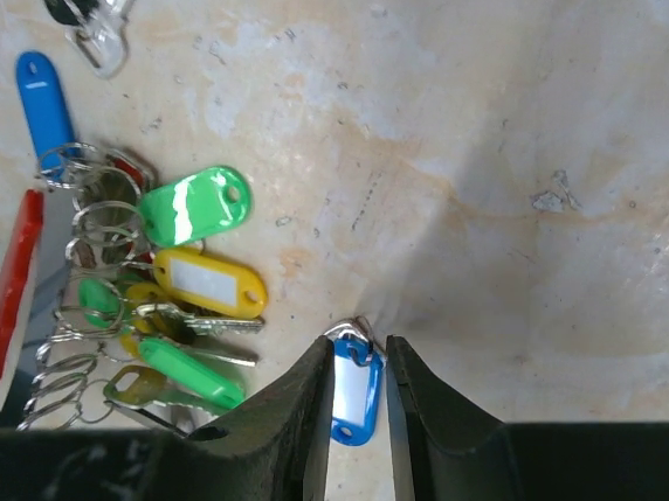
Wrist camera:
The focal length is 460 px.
Q1. Which direction, left or right, would a camera pan that heads away from the glossy green tag located at column 206, row 202? Answer in JSON.
A1. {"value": "right"}

Q2. Is the glossy green tag located at column 206, row 202 closer to the right or left edge of the photo? Answer in JSON.
A2. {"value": "left"}

Q3. Is it false that the yellow tag located at column 227, row 289 sits right of the photo's centre? Answer in JSON.
A3. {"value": "yes"}

